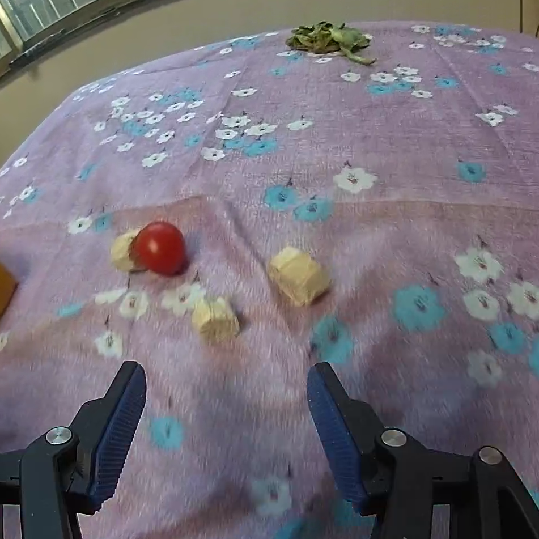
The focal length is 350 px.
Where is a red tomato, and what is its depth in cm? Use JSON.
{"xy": [160, 249], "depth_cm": 19.1}
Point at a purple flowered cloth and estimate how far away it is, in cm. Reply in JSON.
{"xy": [487, 308], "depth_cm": 13.2}
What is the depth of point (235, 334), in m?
0.167
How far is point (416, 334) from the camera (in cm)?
13.9
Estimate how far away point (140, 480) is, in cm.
13.7
